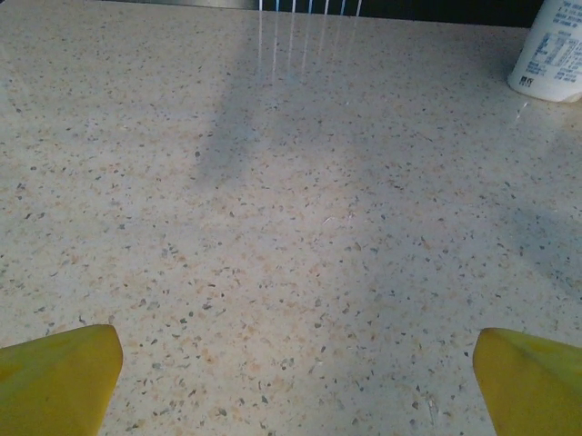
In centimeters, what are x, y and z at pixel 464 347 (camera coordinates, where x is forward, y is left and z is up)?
(16.6, -8.2, -6.1)

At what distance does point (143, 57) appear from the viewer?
1.019 ft

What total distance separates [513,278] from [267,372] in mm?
142

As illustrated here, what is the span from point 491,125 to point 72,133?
316 millimetres

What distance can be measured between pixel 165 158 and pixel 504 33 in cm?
41.3

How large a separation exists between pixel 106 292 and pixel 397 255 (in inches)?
5.95

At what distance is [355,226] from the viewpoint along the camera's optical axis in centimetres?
20.7

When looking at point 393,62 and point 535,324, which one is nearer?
point 535,324

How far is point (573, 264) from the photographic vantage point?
0.20 meters

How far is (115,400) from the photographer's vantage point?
0.461ft

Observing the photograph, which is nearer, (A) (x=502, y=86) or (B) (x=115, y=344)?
(B) (x=115, y=344)

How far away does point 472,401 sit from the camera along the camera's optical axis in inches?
5.94

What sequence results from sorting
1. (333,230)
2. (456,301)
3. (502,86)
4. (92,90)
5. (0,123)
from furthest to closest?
1. (502,86)
2. (92,90)
3. (0,123)
4. (333,230)
5. (456,301)

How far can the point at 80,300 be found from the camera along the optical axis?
6.54 inches

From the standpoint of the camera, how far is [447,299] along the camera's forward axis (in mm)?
181

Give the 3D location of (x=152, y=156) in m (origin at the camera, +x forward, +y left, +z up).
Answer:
(0.232, 0.091, 0.040)

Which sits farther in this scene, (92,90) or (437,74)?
(437,74)

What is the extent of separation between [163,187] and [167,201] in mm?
12

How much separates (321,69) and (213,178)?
0.542 feet

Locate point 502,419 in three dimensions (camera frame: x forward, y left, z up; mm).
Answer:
(79, -48, -46)

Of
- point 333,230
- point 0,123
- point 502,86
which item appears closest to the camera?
point 333,230

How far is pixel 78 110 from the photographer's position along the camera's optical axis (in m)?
0.26

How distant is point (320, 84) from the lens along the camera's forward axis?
30.4 cm
